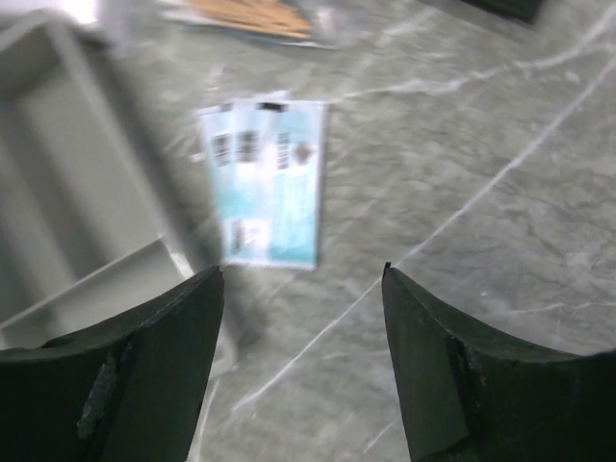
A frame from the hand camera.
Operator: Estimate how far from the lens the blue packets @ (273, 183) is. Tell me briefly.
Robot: I'd say 0.236 metres.
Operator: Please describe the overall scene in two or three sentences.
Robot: The view looks down on a dark grey, marble-patterned surface with pale veins, on which some flat, light blue rectangular items lie. A grey container with compartments occupies the left side, and a clear item with orange-brown contents lies near the top. Two black gripper fingers extend into view from the lower corners.
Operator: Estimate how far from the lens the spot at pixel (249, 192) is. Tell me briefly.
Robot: 0.239 metres or so.
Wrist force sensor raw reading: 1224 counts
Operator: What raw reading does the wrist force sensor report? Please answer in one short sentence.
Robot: The wrist force sensor reports a raw reading of 1224 counts.
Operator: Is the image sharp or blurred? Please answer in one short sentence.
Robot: The image is noticeably blurred.
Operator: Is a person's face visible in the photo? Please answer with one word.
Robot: No
